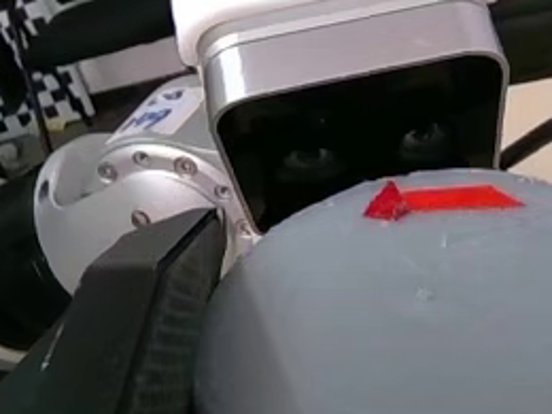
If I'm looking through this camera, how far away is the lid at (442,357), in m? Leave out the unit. 0.074
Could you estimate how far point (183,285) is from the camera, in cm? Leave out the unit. 8.2
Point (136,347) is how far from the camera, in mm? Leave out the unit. 68
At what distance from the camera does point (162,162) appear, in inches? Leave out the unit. 8.9
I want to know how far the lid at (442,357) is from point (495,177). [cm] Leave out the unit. 2.9
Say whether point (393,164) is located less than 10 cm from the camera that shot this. No
